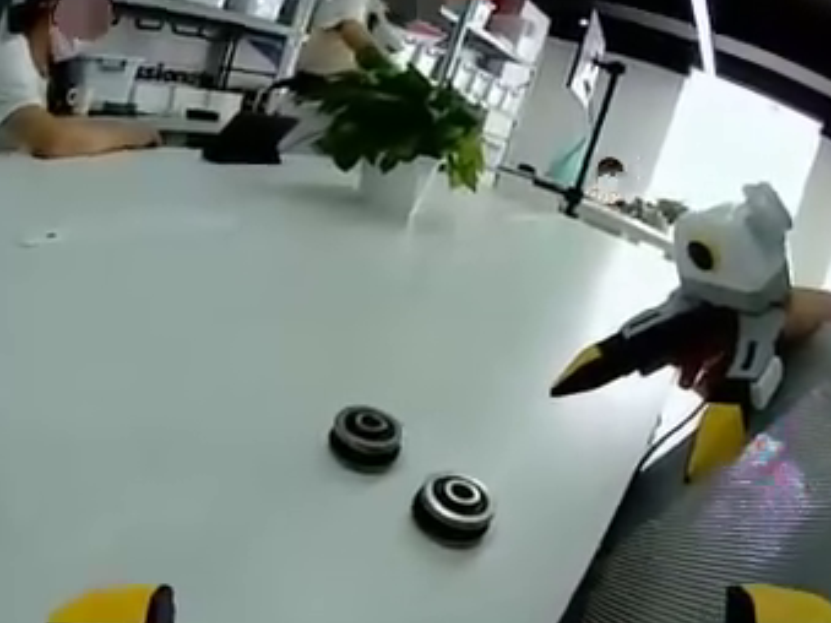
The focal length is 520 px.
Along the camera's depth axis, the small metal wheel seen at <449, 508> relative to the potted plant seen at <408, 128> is closer.
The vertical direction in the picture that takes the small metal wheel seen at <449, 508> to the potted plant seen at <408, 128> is up.
